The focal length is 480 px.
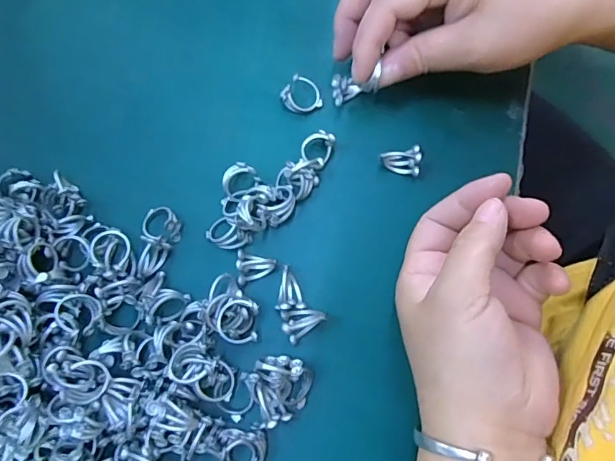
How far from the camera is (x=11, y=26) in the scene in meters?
0.31

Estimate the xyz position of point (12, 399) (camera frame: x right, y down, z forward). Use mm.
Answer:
(-144, 83, 228)

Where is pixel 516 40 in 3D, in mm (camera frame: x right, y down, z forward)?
(104, -95, 242)

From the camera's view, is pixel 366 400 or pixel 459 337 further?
pixel 366 400

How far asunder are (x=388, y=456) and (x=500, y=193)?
6.02 inches

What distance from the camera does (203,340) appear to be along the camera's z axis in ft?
0.83

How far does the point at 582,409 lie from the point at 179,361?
18.5 centimetres

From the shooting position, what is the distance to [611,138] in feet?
3.46

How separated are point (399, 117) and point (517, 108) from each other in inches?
2.79

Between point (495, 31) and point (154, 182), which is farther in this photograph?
point (154, 182)

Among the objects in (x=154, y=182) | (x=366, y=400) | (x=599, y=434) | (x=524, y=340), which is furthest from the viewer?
(x=154, y=182)

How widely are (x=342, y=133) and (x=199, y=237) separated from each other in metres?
0.11

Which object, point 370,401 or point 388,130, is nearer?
point 370,401

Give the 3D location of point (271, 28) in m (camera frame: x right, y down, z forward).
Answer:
(-0.024, -0.133, 0.313)

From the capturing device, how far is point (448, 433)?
20.0cm

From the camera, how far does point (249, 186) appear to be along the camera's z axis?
0.28m

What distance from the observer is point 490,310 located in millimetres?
198

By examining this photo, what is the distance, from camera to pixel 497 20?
0.774ft

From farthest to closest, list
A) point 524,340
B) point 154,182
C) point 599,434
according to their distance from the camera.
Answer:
point 154,182, point 524,340, point 599,434

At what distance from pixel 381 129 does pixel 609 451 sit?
195 mm

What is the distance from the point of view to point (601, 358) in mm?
207

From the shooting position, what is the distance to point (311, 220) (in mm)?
283

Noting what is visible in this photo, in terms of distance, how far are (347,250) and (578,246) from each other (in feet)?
0.74
